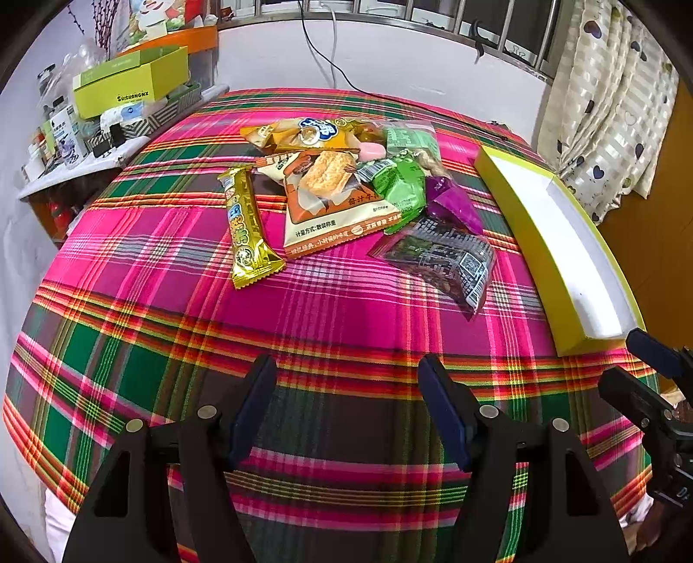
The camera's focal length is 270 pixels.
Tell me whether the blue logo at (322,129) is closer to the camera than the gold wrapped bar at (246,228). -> No.
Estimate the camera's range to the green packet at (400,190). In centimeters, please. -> 19.6 centimeters.
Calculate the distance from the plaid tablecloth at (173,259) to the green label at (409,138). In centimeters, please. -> 24.2 centimeters.
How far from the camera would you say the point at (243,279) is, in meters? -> 0.163 meters.
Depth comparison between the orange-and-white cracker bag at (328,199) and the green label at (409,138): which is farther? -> The green label.
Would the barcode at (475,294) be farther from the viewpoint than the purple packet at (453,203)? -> No.
